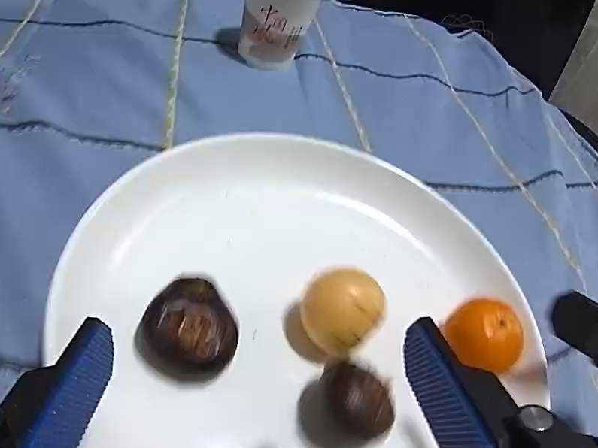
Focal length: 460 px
First claim: the large dark fruit at (189, 336) is closer to the camera than the paper cup at (281, 28). Second claim: the paper cup at (281, 28) is closer to the camera than the large dark fruit at (189, 336). Which should be accepted, the first claim or the second claim?
[A] the first claim
[B] the second claim
A
If the image were spun a whole turn in its own plane, would the yellow fruit at (344, 311) lie to the right or left of the large dark fruit at (189, 336)?
[A] right
[B] left
A
To pan the camera from the smaller dark fruit at (355, 400) toward the large dark fruit at (189, 336), which way should it turn, left or right?
[A] right
[B] left
B
